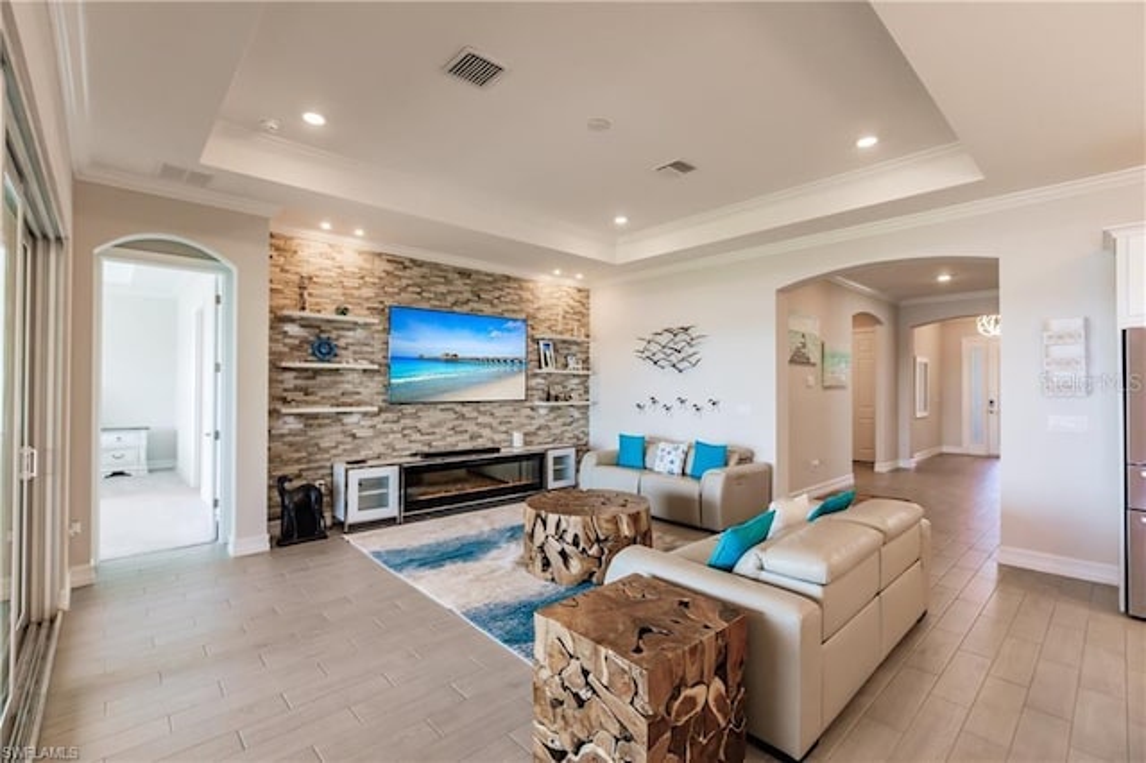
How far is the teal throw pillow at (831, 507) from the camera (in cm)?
298.6
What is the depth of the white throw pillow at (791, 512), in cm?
291.6
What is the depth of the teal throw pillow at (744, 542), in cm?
246.7
